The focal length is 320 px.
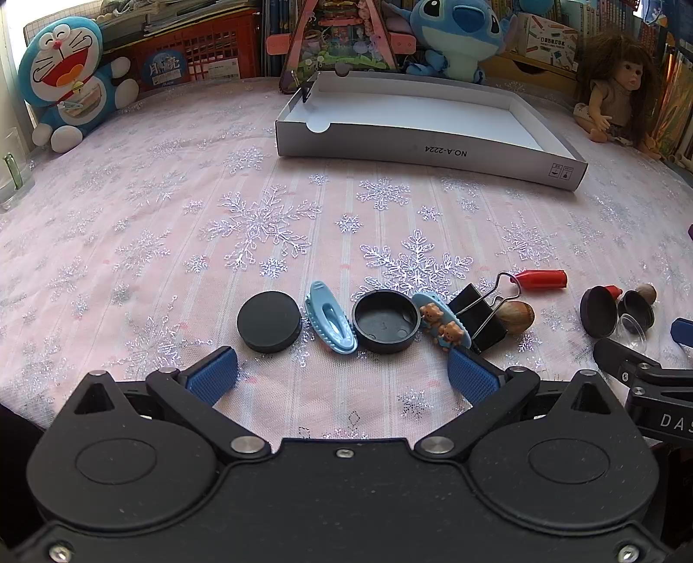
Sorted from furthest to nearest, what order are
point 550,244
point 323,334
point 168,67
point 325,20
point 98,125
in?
point 168,67 → point 98,125 → point 325,20 → point 550,244 → point 323,334

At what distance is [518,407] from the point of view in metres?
0.072

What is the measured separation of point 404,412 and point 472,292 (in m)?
0.075

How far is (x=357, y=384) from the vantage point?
143mm

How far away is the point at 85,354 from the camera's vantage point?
144 mm

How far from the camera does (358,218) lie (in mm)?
222

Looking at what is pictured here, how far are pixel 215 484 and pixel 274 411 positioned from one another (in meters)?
0.089

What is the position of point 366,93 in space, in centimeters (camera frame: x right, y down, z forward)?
(3.2, -25.9, 41.5)

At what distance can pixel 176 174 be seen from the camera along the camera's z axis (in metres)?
0.266

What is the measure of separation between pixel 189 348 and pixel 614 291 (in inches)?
10.76

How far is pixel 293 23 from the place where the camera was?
425mm

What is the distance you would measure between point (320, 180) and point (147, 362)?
18.5 centimetres

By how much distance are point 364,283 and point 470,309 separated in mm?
61

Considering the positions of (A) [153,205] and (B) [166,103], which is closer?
(A) [153,205]

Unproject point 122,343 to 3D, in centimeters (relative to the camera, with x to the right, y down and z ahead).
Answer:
(-12.8, 4.1, 15.1)

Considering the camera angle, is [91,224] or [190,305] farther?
[91,224]

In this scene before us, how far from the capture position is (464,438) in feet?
0.199

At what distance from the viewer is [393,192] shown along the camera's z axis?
0.244 metres

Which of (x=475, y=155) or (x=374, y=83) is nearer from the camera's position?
(x=475, y=155)

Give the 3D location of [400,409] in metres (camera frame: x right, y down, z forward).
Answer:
(0.025, 0.061, 0.134)

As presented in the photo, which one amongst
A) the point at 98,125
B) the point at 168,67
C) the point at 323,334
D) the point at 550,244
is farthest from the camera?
the point at 168,67

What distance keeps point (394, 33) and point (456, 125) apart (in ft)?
0.707

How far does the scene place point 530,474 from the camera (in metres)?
0.045
